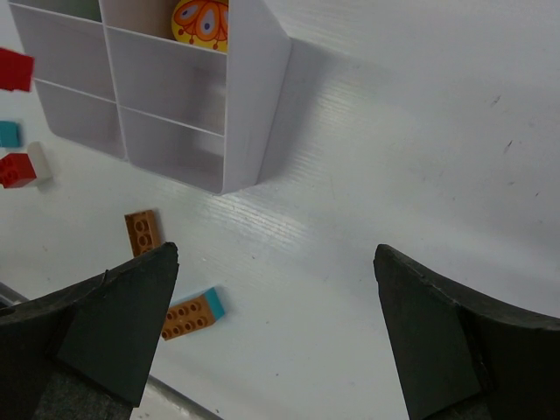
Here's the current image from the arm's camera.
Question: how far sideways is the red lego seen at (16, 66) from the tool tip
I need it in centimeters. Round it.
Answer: 14cm left

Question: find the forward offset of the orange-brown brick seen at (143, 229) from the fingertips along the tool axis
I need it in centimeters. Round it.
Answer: 14cm

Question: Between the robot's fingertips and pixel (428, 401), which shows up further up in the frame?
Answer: the robot's fingertips

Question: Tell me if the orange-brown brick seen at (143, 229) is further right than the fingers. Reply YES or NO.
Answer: NO

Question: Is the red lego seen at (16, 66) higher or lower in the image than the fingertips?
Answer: higher

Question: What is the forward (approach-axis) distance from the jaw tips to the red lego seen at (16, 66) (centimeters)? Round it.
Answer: 9cm

